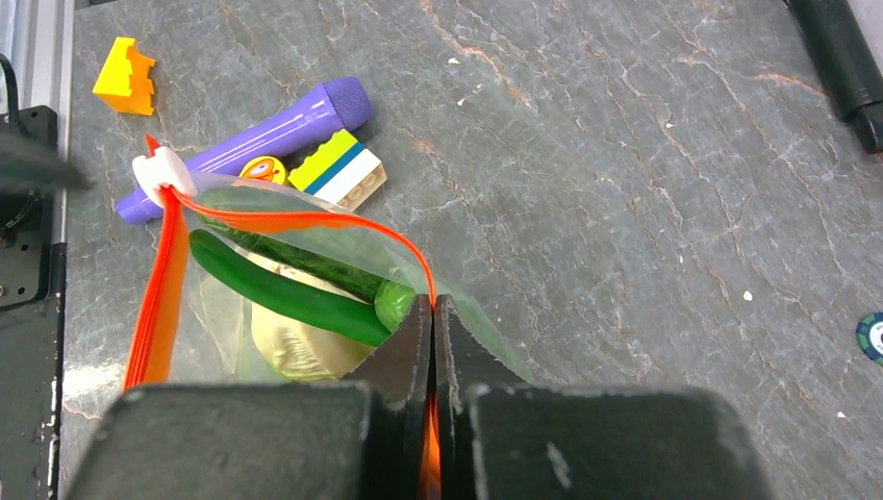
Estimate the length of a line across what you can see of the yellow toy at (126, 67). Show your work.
True span ≈ 7.1 cm
Edges: (121, 112), (130, 37)
Span in the image = √((130 − 121)² + (112 − 37)²) = 76 px
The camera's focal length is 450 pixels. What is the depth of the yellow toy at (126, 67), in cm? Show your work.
Distance from the camera = focal length × true span / span in the image = 450 × 7.1 / 76 = 42.0 cm
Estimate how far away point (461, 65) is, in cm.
42.8
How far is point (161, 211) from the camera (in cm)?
38.6
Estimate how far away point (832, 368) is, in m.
0.326
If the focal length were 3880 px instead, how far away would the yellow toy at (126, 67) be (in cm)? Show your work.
Distance from the camera = focal length × true span / span in the image = 3880 × 7.1 / 76 = 362.5 cm
